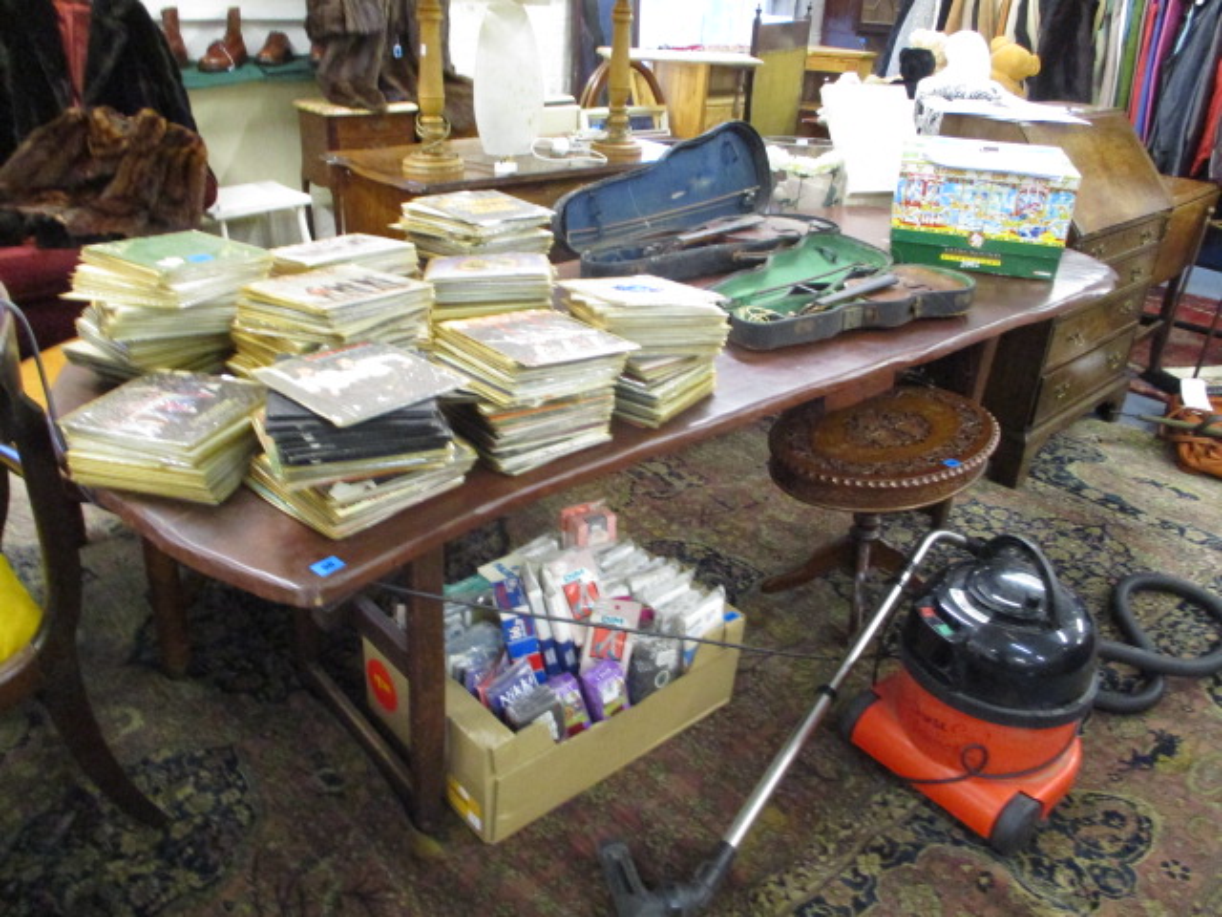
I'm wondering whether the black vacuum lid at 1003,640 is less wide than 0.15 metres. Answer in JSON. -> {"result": false}
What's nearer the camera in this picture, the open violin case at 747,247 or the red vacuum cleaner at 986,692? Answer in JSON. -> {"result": "red vacuum cleaner"}
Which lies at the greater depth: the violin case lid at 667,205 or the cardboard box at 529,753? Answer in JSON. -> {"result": "violin case lid"}
